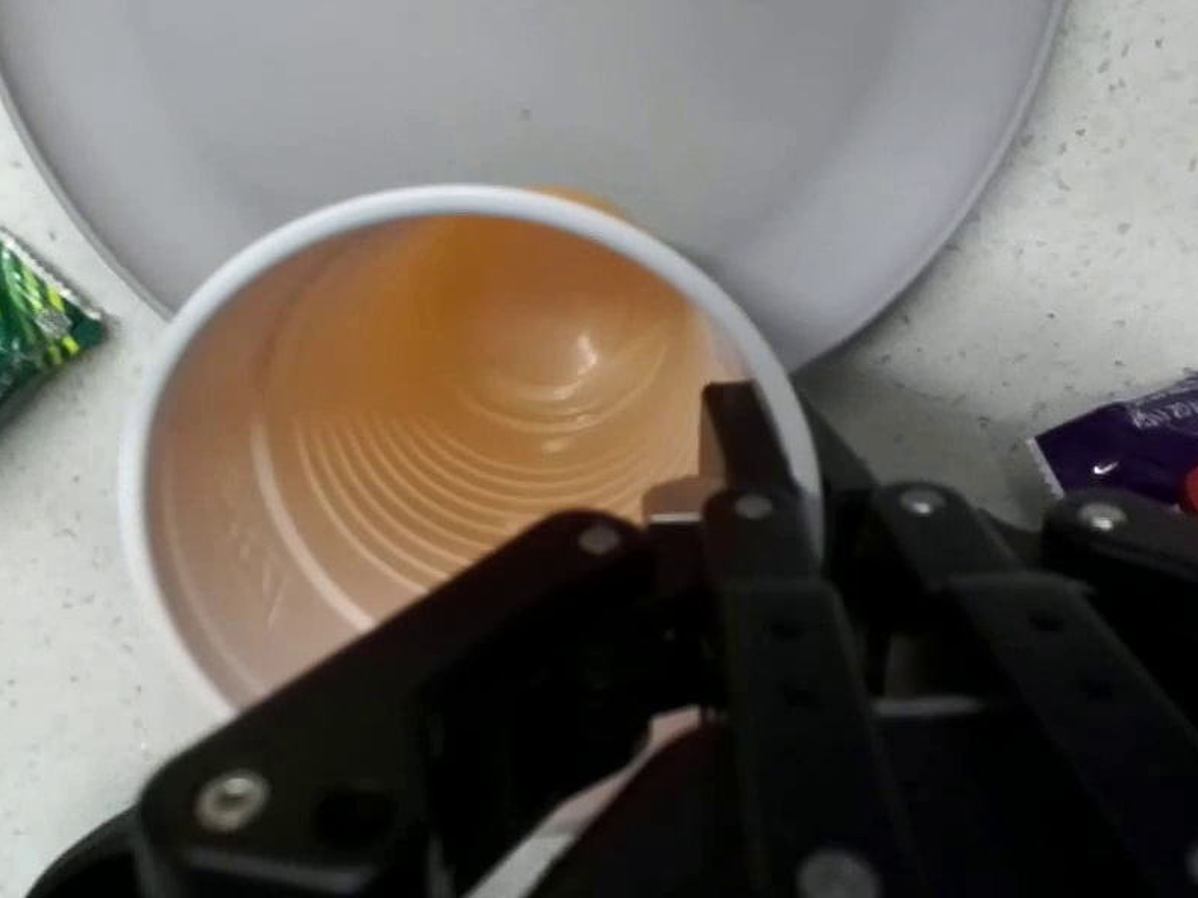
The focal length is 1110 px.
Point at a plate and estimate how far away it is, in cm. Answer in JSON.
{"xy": [692, 12], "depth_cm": 27.6}
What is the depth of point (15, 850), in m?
0.38
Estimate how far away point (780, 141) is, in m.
0.28
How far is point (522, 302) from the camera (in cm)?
24.9
